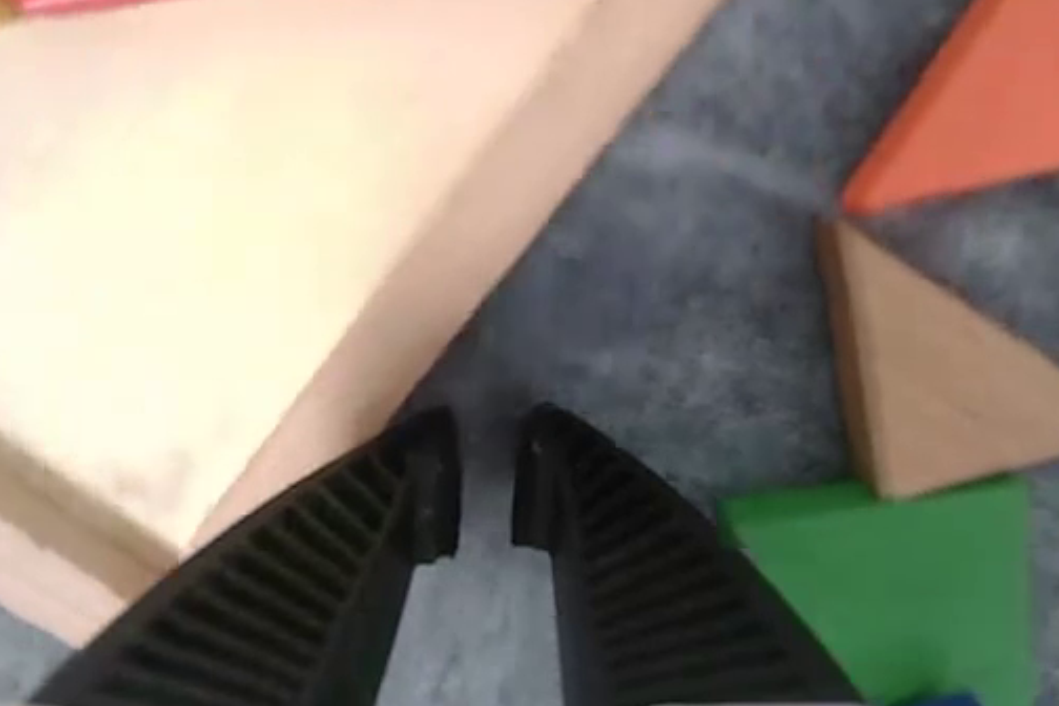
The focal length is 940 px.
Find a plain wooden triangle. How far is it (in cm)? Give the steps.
Location: (944, 377)
Endpoints: (872, 485), (986, 318)
Size in pixels = √((986 − 872)² + (485 − 318)²) = 202 px
Actual size ≈ 2.5 cm
Distance from the camera = focal length × actual size ÷ size in pixels = 940 × 2.5 ÷ 202 = 11.6 cm
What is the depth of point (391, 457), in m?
0.113
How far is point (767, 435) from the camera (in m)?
0.127
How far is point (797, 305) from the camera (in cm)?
12.4
